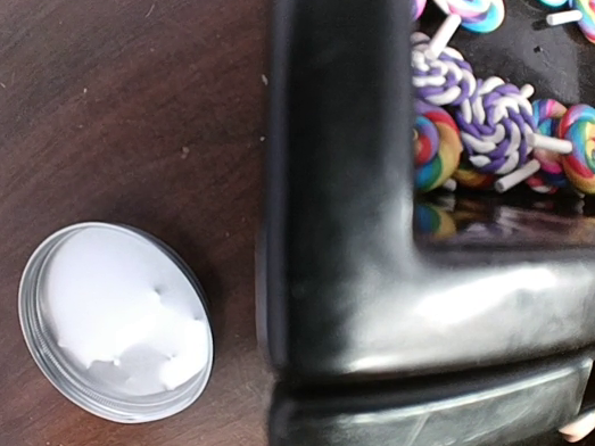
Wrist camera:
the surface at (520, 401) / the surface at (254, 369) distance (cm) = 11.8
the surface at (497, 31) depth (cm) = 10.4
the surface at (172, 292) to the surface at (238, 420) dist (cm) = 6.6
